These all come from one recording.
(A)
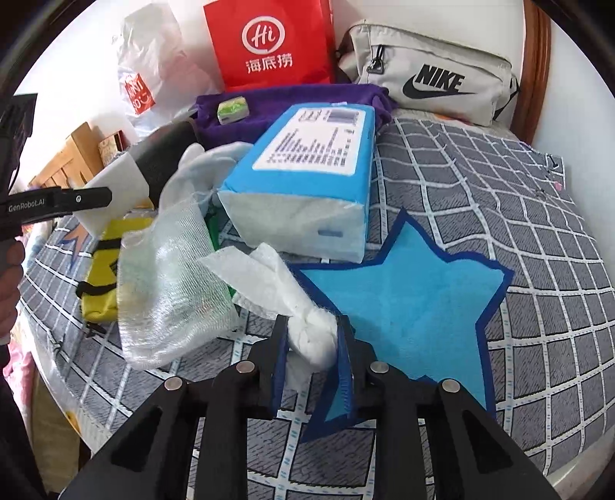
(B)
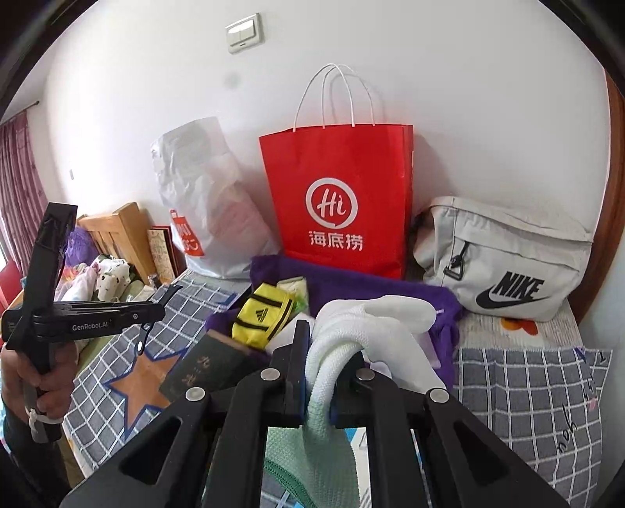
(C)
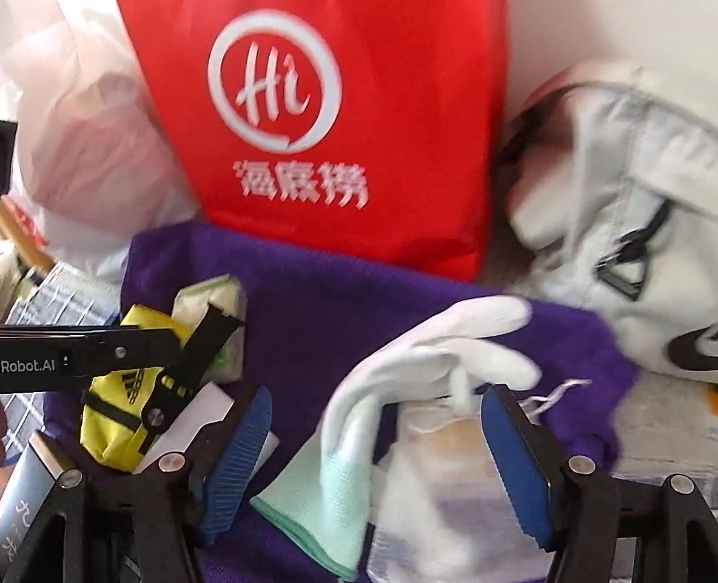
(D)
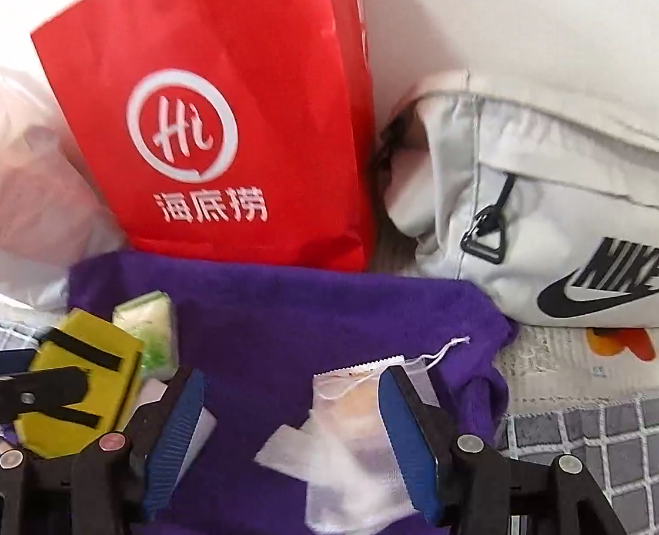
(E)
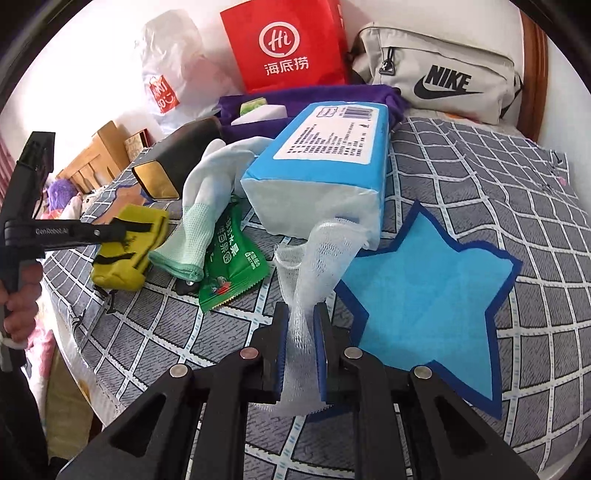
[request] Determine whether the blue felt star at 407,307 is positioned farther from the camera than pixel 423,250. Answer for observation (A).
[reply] no
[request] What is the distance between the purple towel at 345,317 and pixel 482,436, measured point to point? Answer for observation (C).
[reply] 11.9 cm
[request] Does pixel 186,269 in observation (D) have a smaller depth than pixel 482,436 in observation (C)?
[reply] no
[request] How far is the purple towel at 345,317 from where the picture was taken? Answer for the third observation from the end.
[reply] 25.3 cm
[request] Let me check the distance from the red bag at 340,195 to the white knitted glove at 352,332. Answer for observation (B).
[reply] 29.5 cm
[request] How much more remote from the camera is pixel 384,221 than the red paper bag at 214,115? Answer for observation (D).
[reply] 14.8 cm
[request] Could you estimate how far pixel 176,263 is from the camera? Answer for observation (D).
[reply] 29.9 cm
